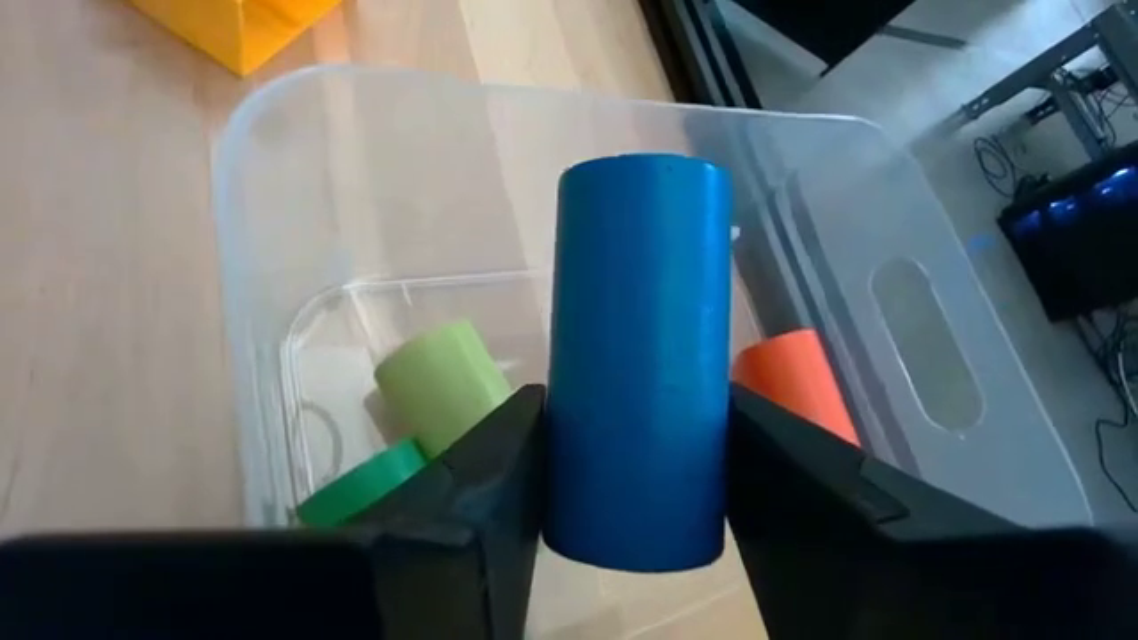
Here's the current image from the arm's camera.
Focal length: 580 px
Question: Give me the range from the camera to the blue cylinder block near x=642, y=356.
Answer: 8.6cm.

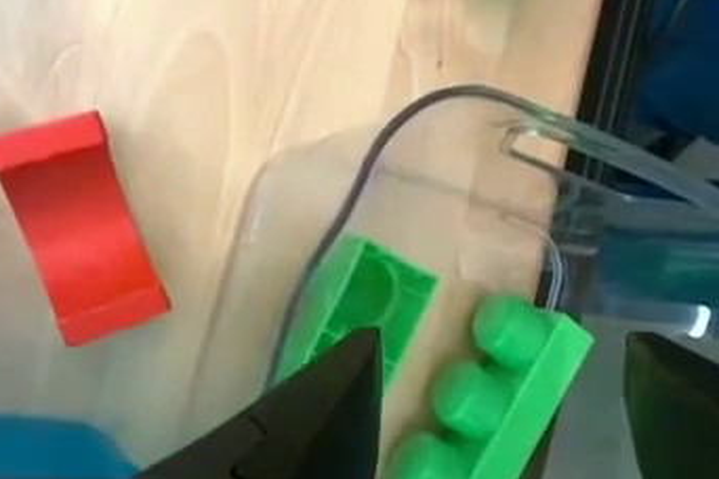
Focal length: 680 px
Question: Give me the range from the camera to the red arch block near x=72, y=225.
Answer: 18.9cm.

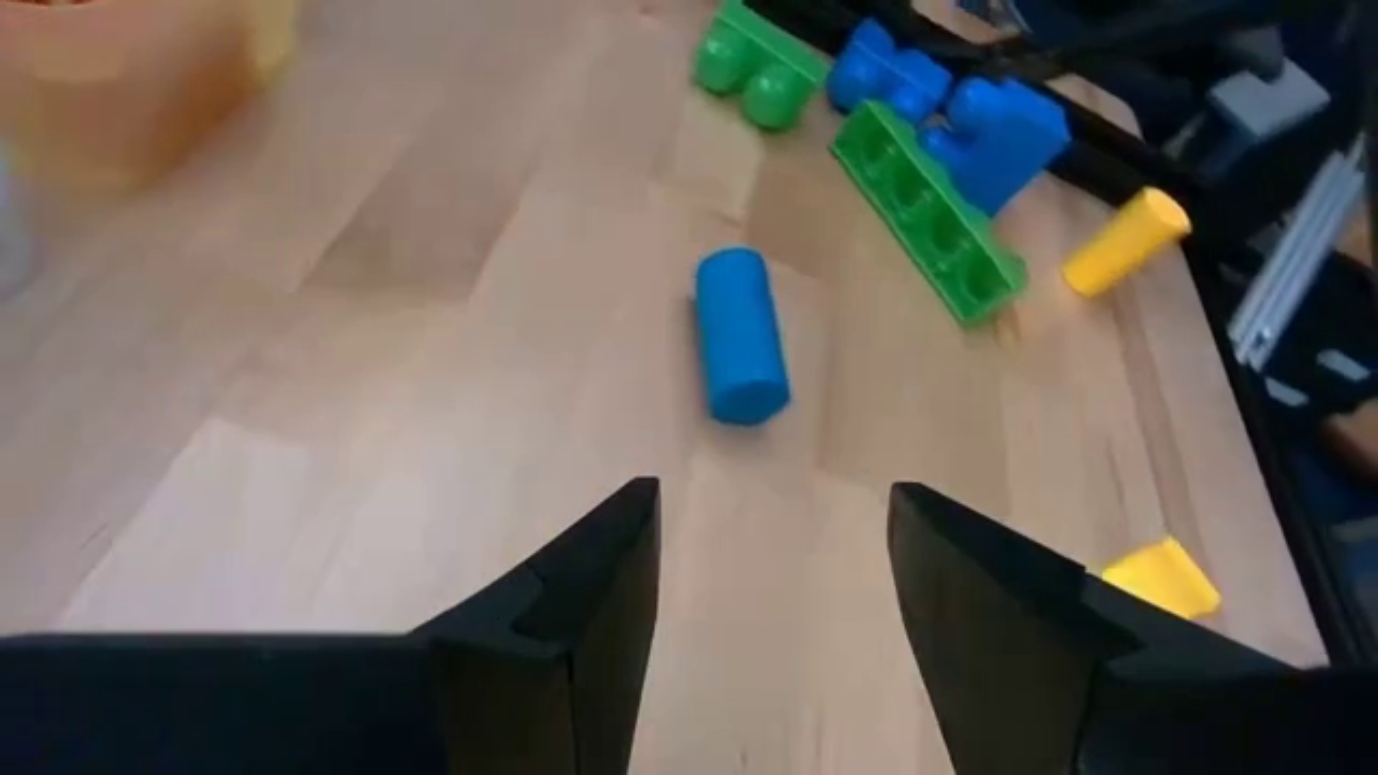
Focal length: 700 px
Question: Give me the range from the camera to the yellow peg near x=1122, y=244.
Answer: 38.2cm.

